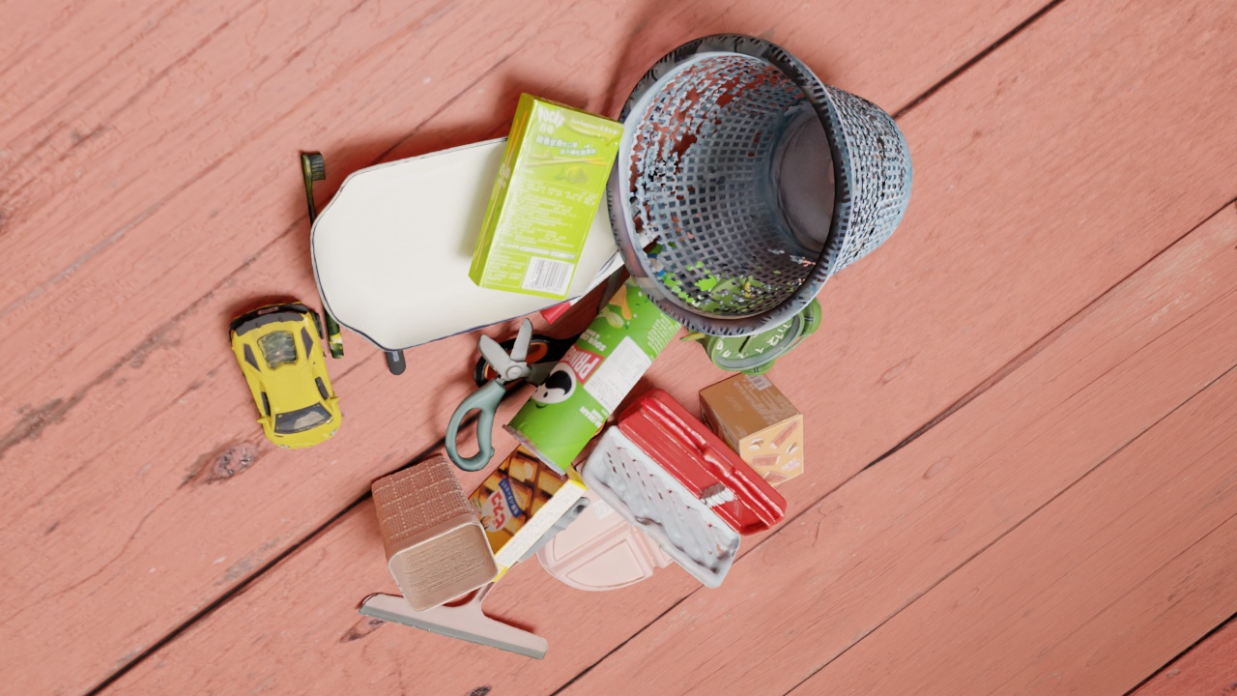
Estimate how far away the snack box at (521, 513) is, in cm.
90.2
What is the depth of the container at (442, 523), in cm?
85.5
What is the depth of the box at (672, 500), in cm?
92.5
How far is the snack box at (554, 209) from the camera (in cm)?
71.5
